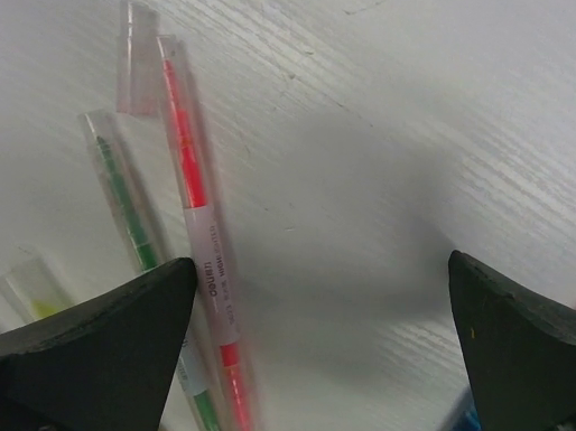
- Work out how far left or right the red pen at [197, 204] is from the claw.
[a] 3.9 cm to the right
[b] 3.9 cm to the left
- [b]
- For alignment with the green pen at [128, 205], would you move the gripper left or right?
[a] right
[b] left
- [b]
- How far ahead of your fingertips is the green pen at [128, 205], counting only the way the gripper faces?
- 1.3 cm.
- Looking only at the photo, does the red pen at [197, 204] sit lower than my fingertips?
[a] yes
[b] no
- [b]
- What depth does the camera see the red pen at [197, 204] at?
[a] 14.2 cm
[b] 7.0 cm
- [a]
